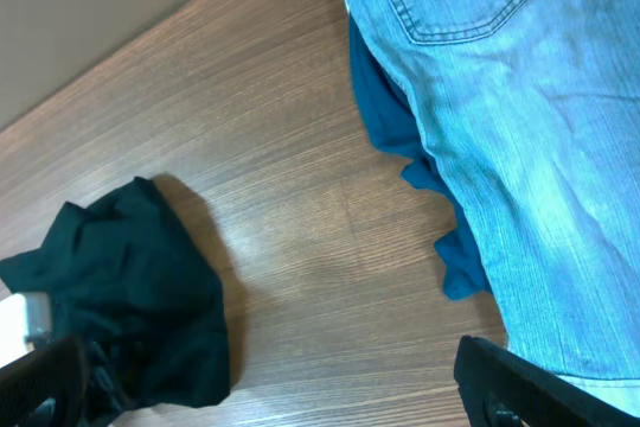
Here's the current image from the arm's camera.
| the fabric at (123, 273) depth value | 0.444 metres |
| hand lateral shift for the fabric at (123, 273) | 0.182 metres left |
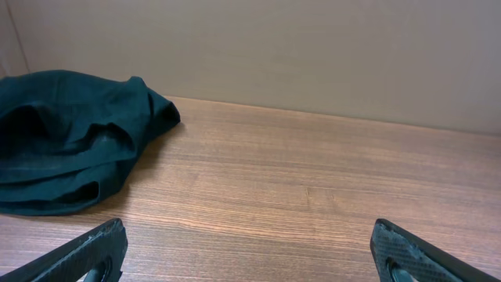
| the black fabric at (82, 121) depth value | 0.385 metres |
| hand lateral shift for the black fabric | 0.258 metres left |
